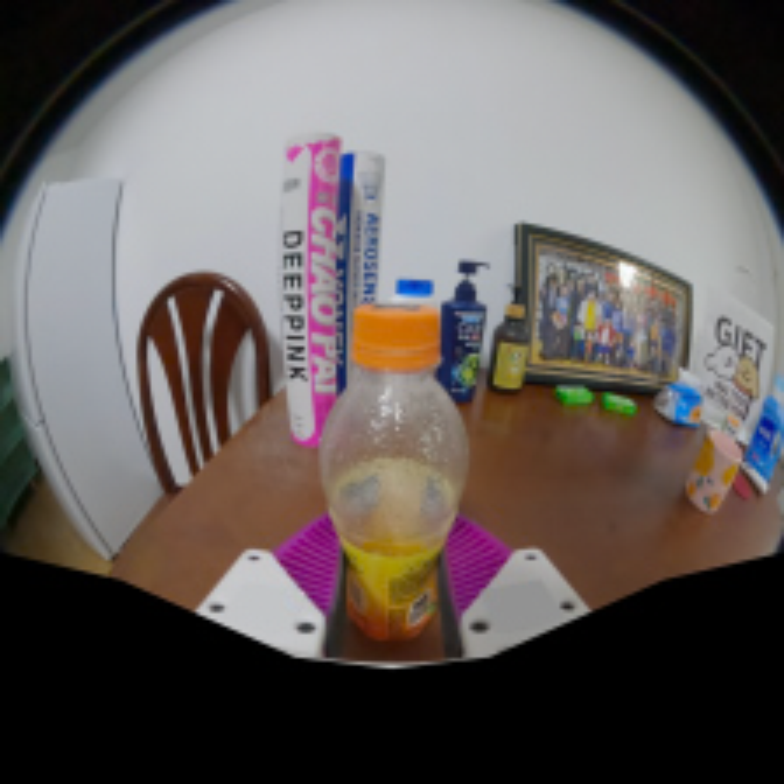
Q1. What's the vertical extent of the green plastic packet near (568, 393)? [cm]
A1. 2.6 cm

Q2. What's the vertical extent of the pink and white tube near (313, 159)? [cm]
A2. 38.5 cm

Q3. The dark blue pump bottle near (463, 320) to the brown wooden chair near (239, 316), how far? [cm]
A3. 45.6 cm

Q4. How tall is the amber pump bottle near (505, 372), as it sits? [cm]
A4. 16.3 cm

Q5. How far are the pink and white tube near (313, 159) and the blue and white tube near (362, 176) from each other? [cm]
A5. 10.1 cm

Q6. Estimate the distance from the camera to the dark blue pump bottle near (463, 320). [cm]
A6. 46.9 cm

